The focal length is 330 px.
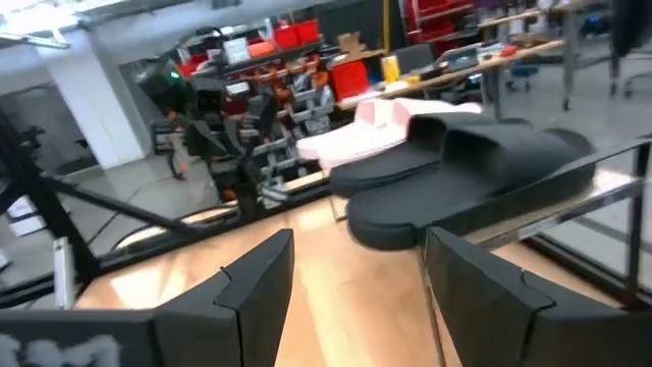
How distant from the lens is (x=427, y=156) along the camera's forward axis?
357 millimetres

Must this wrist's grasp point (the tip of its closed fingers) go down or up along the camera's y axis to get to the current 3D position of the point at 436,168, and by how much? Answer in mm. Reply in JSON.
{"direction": "up", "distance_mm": 35}

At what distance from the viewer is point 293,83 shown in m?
2.179

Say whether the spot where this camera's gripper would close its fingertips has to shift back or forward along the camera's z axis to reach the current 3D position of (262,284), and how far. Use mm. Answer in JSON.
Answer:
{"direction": "back", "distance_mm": 38}

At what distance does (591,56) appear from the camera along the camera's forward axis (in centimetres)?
332.8

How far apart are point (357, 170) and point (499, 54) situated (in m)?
2.657

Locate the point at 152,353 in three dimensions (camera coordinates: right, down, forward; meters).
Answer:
(-0.019, 0.018, 0.036)

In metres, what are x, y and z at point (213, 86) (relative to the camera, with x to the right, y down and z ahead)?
(-0.189, -0.164, 0.540)

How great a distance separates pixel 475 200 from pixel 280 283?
0.200m

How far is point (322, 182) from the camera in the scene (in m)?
0.801

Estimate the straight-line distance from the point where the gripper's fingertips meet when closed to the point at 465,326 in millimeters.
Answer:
40

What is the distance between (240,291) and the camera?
64 millimetres

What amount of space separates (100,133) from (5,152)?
5.238 m

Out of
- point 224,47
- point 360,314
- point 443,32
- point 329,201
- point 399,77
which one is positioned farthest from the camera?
point 443,32

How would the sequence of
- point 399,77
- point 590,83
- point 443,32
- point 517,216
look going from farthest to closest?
point 443,32 → point 590,83 → point 399,77 → point 517,216

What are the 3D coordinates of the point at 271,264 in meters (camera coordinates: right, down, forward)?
(-0.013, 0.018, 0.077)

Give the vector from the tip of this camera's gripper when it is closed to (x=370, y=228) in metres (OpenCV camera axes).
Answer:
(0.021, 0.014, 0.139)

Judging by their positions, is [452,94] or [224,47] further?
[452,94]

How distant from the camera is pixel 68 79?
4.630 metres

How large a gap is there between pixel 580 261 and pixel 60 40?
610.5 cm

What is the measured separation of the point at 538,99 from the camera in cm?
376.4

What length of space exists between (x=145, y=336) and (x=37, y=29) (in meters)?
6.213

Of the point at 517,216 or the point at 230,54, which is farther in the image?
the point at 230,54

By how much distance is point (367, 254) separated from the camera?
522 mm

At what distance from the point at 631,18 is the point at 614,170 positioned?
389.9 centimetres

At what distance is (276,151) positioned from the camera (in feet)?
7.715
